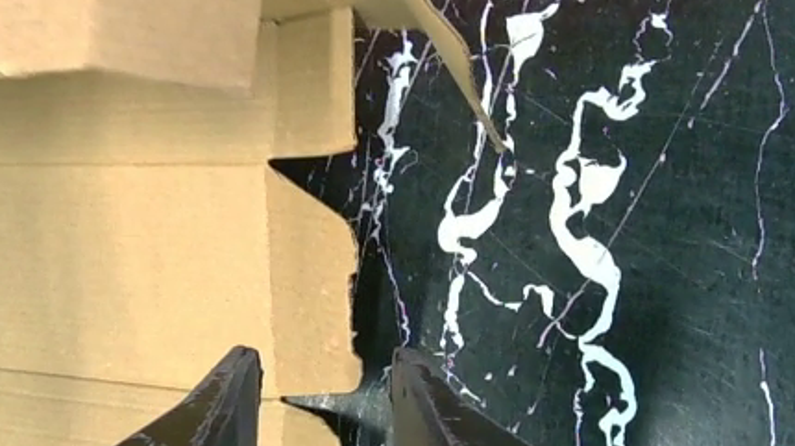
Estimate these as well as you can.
**Would you say the cardboard at [84, 52] is less than 8 inches from the gripper's fingertips?**
yes

